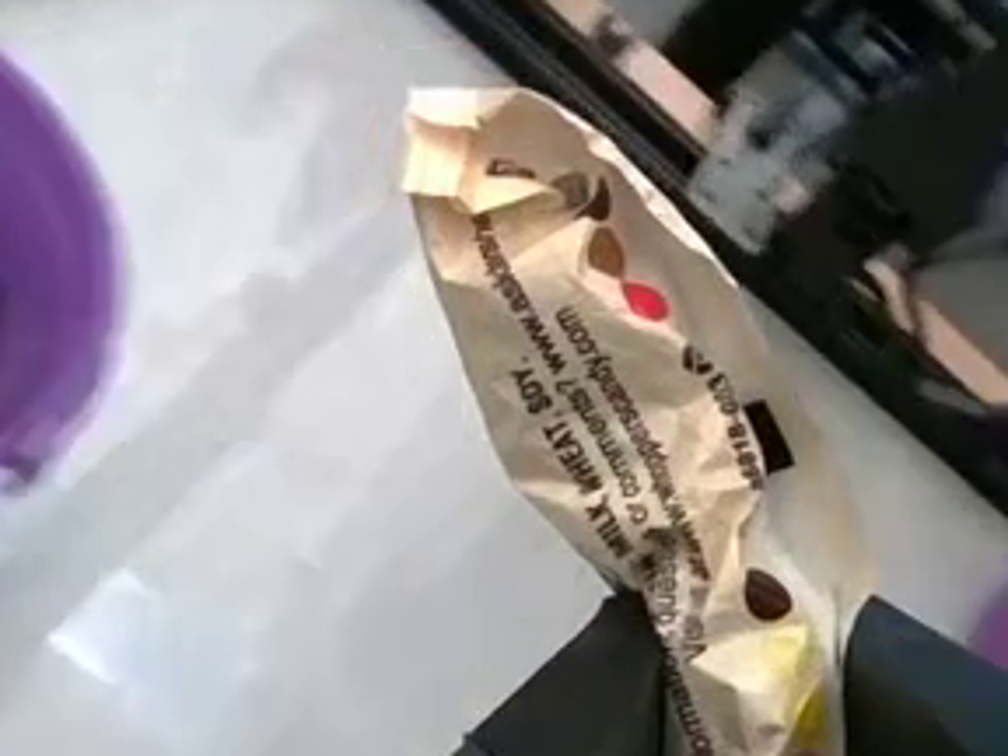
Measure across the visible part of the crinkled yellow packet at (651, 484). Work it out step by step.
True span ≈ 2.3 cm
Endpoints: (563, 531), (795, 409)
Span in pixels = √((795 - 563)² + (531 - 409)²) = 262 px
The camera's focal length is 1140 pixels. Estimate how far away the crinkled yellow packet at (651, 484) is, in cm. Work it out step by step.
Depth = focal length · true span / span in pixels = 1140 · 2.3 / 262 = 10.0 cm
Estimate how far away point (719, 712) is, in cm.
9.2
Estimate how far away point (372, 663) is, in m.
0.366
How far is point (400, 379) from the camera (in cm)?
44.6
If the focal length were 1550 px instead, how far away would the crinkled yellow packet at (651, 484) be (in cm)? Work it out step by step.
Depth = focal length · true span / span in pixels = 1550 · 2.3 / 262 = 13.6 cm
